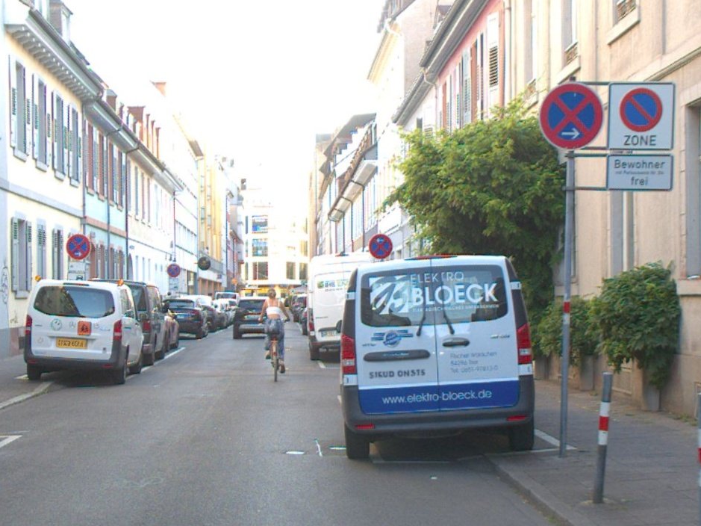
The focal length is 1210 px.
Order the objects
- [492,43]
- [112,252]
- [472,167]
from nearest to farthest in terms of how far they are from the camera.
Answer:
[472,167]
[492,43]
[112,252]

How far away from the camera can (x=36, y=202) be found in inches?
1314

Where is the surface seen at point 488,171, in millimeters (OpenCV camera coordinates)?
(2253, -1422, 19792)

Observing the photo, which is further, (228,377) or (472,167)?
(228,377)

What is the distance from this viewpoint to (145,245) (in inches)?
2337

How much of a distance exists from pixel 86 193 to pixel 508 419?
1273 inches

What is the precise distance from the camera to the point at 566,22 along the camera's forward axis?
20.6 metres

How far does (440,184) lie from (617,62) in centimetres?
424

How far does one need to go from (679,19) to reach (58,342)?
41.7ft

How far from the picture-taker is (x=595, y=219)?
18.3 metres

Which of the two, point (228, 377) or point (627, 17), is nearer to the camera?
point (627, 17)

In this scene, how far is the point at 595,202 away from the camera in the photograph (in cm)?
1823

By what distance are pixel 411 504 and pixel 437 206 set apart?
12193mm

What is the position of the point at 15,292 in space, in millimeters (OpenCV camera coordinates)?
(-8531, 717, 30485)

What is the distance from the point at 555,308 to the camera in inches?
721

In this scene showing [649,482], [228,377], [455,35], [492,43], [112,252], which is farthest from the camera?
[112,252]

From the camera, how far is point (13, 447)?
12.8 m

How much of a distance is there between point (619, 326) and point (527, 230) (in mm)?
6115

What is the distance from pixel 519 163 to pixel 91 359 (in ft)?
28.3

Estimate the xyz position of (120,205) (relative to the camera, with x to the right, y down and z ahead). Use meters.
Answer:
(-9.78, -2.35, 51.11)

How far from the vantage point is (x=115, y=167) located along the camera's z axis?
160 ft

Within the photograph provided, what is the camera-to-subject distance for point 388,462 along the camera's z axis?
1158 centimetres

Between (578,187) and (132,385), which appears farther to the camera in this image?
(132,385)
